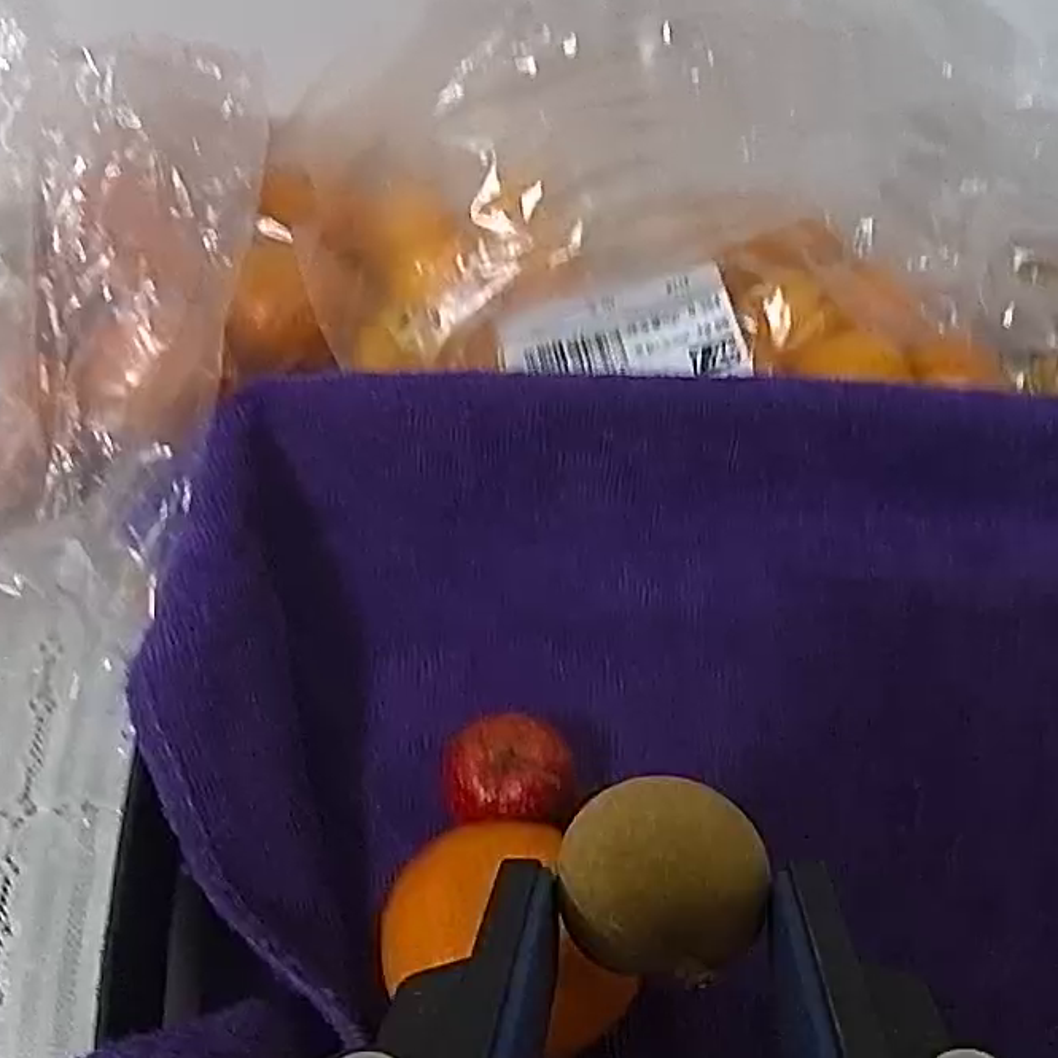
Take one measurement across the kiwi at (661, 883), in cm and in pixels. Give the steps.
Actual size ≈ 2.5 cm
Edges: (661, 777), (661, 977)
Apparent size = 977 - 777 = 200 px
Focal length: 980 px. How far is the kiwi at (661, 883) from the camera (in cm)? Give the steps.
Depth = focal length * actual size / apparent size = 980 * 2.5 / 200 = 12.2 cm
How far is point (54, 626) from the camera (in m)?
0.190
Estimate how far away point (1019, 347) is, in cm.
24.8
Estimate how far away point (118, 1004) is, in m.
0.116
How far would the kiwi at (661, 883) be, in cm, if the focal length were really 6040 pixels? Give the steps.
Depth = focal length * actual size / apparent size = 6040 * 2.5 / 200 = 75.5 cm
